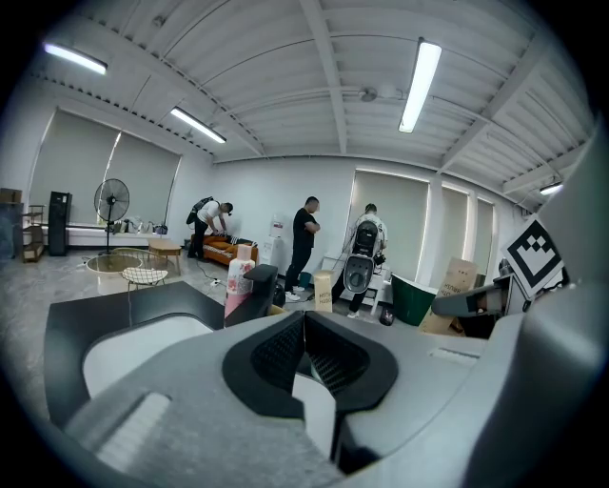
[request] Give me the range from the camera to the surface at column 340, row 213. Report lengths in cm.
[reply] 284.6
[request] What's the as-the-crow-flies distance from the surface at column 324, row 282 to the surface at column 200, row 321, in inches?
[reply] 14.1
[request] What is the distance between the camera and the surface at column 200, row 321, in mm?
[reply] 318
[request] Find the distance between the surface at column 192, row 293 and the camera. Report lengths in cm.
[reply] 43.8
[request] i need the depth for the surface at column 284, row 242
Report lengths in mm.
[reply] 3025
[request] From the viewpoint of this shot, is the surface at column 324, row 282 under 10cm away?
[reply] Nope.
